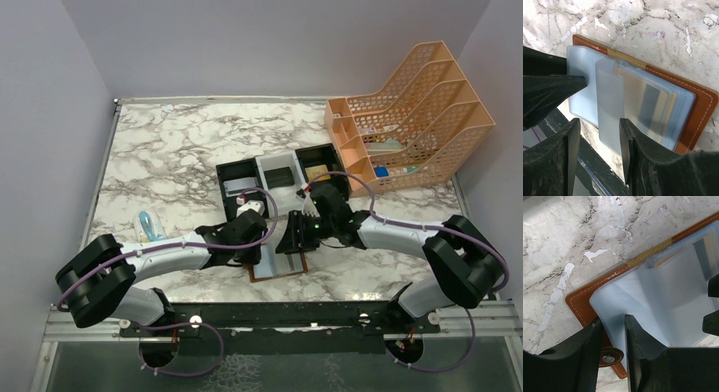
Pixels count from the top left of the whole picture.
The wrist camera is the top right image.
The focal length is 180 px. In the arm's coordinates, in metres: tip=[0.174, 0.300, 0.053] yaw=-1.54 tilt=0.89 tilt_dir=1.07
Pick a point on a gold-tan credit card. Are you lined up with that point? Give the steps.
Gold-tan credit card: at (633, 96)
Going straight down, the gripper lands at: (622, 109)
Gap right in the image ≈ 0.011 m
Gap up in the image ≈ 0.017 m
Image right, in the arm's axes = (cos(yaw), sin(yaw)) = (cos(-1.54), sin(-1.54)) = (0.031, -1.000)
Image up, in the arm's axes = (-sin(yaw), cos(yaw)) = (1.000, 0.031)
Move = gap right × image right + gap up × image up = 0.011 × (0.031, -1.000) + 0.017 × (1.000, 0.031) = (0.017, -0.010) m
Goal = tip + move = (0.174, 0.300) + (0.017, -0.010) = (0.191, 0.290) m
Distance to move = √(0.017² + (-0.010)²) = 0.01972 m
Lined up (within 0.02 m)? 0.01972 < 0.02, so yes
